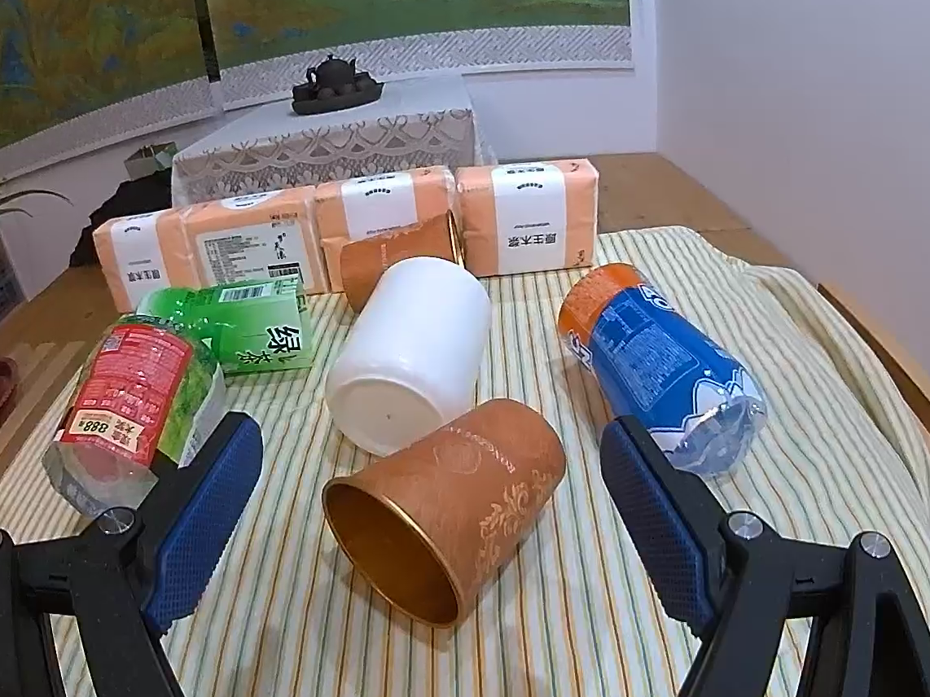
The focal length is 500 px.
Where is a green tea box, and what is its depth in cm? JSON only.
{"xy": [244, 326], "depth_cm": 30.9}
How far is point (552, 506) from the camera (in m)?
0.22
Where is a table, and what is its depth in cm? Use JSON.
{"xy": [848, 424], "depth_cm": 21.7}
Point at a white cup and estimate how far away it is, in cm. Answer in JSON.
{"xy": [407, 358], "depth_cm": 23.0}
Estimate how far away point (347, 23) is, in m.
1.56
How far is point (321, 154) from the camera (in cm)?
106.7
